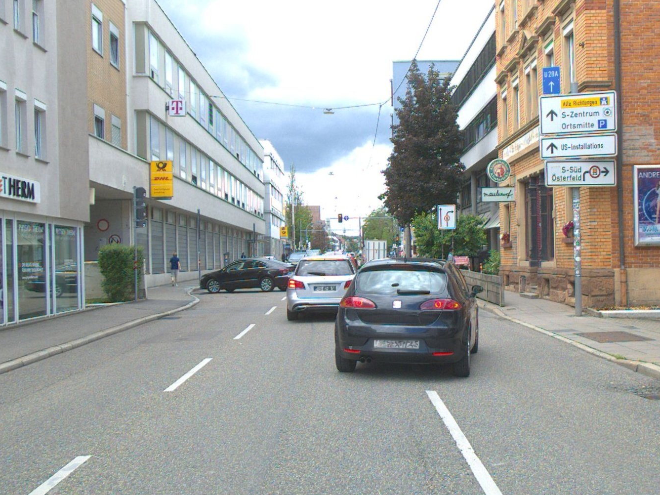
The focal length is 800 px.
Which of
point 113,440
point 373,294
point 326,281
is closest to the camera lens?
point 113,440

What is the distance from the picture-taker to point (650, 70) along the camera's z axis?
19.1 m

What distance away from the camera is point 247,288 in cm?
3509

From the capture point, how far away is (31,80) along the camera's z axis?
20.1 meters

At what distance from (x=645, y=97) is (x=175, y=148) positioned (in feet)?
98.7

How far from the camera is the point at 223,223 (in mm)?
63187

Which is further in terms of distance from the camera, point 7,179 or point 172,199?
point 172,199

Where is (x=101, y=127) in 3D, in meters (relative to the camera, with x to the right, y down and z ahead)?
(-9.68, -4.87, 34.36)

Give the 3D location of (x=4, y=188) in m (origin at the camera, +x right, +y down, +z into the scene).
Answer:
(-7.21, -1.24, 18.06)

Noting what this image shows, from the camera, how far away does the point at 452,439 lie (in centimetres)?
665

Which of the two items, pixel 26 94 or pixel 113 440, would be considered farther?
pixel 26 94

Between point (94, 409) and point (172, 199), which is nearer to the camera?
point (94, 409)

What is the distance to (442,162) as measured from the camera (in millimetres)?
47023

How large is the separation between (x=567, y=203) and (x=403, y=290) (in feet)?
41.3

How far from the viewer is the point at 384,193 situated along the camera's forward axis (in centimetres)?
6800

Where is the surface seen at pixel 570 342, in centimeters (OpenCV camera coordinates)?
(422, 159, 1380)

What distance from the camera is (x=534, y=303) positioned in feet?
71.3

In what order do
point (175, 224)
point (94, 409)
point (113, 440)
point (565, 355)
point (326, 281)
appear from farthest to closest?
point (175, 224) > point (326, 281) > point (565, 355) > point (94, 409) > point (113, 440)

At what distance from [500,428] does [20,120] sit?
16220mm

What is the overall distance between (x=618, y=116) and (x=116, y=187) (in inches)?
813

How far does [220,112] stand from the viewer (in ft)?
200

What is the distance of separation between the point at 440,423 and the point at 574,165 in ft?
41.7

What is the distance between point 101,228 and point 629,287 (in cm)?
2609
